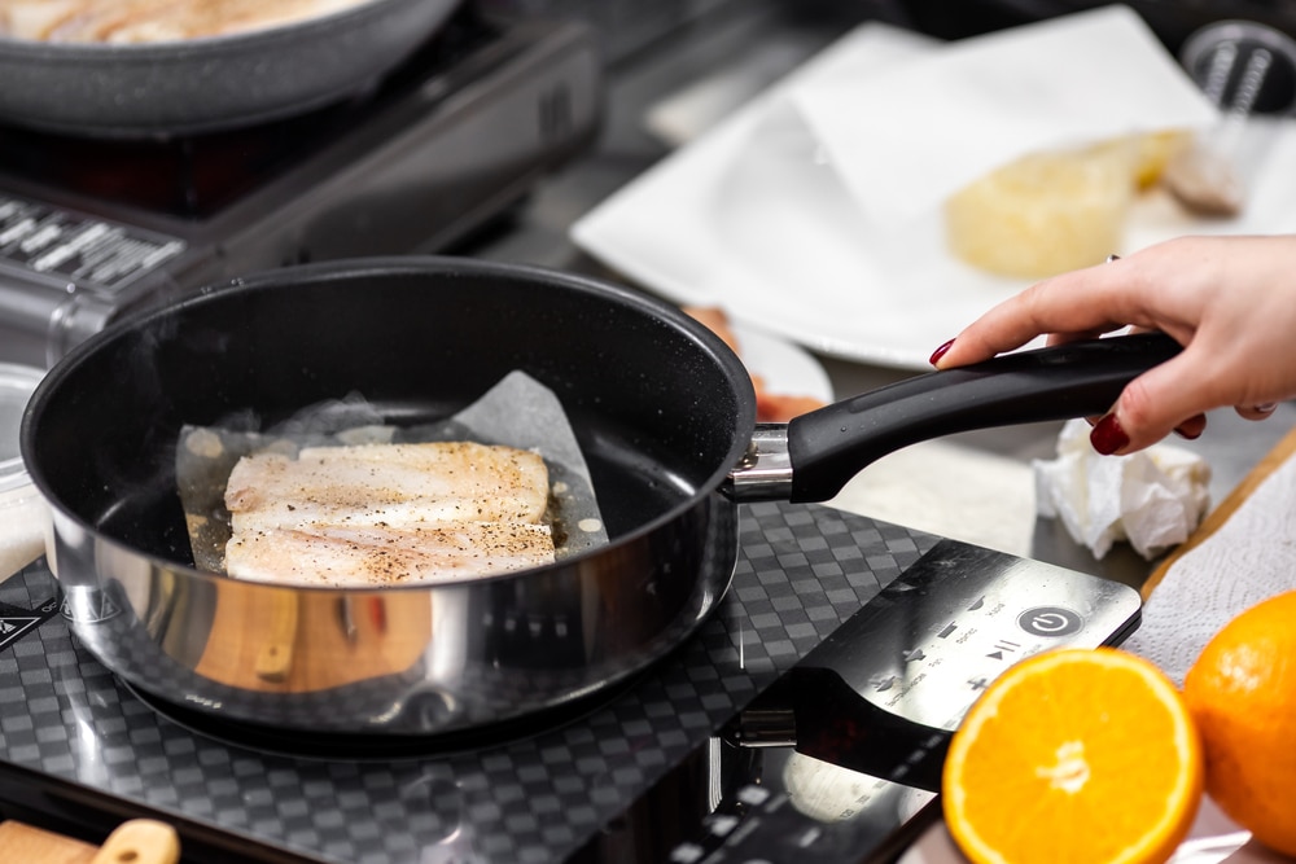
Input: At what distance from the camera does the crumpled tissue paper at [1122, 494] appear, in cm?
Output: 86.0 cm
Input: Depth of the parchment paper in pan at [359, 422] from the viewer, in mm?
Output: 855 mm
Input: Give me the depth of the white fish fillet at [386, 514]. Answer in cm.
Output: 78.4 cm
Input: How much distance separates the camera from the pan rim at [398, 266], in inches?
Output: 32.6 in
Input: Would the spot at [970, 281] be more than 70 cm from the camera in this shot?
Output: yep
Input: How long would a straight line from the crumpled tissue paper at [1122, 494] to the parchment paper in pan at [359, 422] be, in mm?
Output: 286 mm
